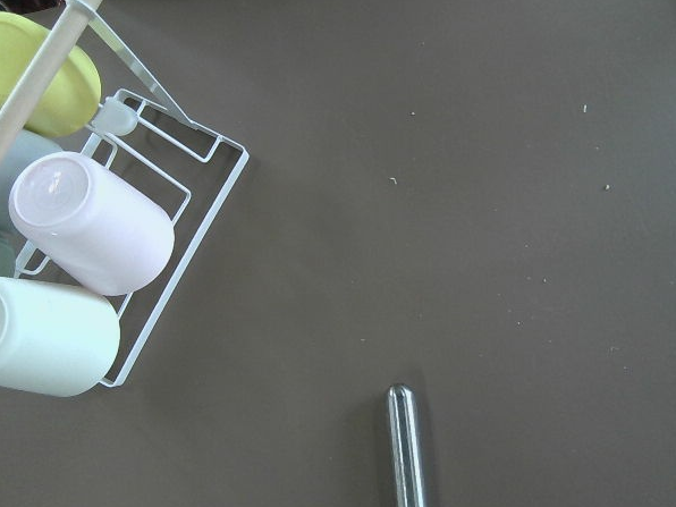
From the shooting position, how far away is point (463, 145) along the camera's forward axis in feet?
1.489

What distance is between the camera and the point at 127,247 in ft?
1.074

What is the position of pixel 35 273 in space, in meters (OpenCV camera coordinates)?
(-0.255, 0.017, 0.446)

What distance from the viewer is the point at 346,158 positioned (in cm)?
46.0

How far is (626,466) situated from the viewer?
399 millimetres

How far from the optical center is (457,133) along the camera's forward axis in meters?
0.456

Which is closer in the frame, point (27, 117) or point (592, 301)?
point (27, 117)

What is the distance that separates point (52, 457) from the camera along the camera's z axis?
1.415 ft

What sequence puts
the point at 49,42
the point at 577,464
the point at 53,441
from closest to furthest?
the point at 49,42, the point at 577,464, the point at 53,441

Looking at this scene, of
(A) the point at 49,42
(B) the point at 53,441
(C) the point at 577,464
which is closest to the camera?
(A) the point at 49,42

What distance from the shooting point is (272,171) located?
0.462 m

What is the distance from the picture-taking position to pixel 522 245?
43.5 centimetres

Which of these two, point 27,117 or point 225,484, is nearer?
point 27,117

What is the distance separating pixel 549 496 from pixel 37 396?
0.420 meters

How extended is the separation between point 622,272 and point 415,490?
23.9cm

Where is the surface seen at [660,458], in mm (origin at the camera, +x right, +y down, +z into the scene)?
(247, 157, 398)

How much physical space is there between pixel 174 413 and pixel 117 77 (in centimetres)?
30.6

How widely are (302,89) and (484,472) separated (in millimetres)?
355

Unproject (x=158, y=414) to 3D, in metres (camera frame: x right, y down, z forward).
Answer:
(-0.147, 0.132, 0.432)

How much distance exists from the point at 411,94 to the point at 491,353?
0.761 ft

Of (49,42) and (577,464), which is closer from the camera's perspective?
(49,42)

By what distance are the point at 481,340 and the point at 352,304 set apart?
109mm

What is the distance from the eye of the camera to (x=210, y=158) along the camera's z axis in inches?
18.38
